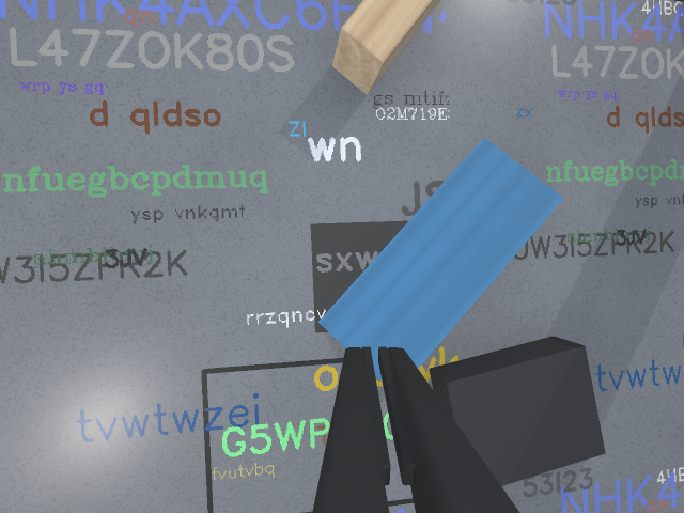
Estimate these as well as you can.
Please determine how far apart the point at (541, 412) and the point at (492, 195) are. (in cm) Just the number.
11.1

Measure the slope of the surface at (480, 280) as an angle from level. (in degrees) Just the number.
16

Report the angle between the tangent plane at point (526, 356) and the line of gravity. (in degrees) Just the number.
1

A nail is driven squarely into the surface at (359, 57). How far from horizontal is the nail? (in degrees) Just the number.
0

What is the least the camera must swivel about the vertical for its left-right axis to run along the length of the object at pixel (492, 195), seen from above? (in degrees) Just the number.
47

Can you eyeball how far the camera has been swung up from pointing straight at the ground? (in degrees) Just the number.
8

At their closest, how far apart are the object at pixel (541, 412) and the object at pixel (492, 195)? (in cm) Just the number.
1.1

